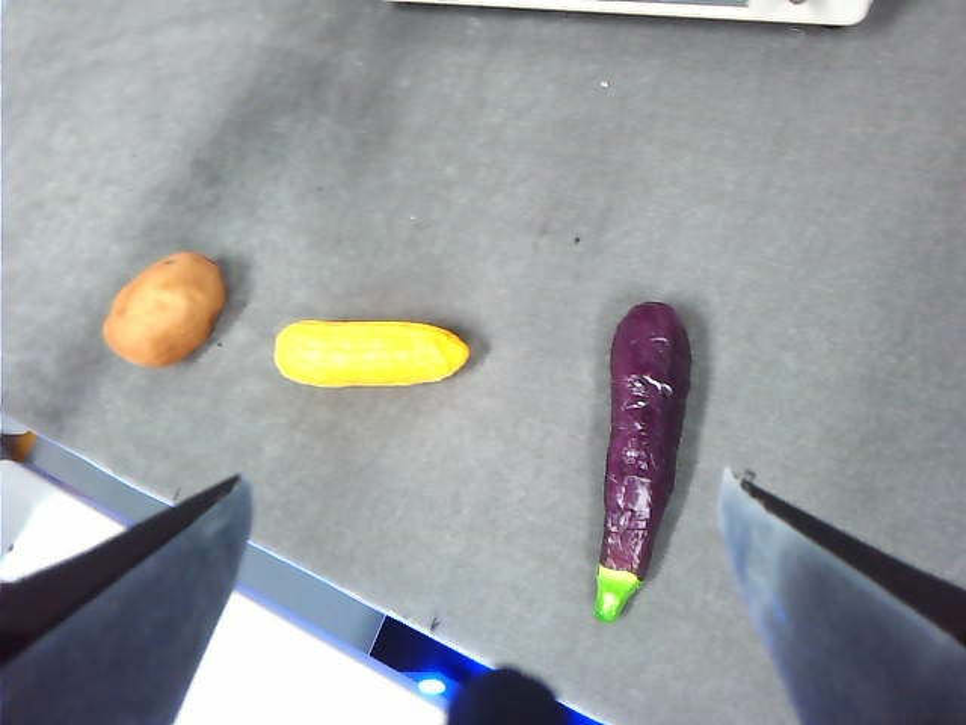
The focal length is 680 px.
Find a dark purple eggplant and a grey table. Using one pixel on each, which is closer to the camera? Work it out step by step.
Dark purple eggplant: at (643, 440), depth ≈ 34.6 cm
Grey table: at (498, 180), depth ≈ 46.9 cm
Depths: 34.6 < 46.9
Answer: dark purple eggplant
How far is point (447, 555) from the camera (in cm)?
40.2
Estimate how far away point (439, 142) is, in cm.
49.8
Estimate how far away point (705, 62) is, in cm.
44.1
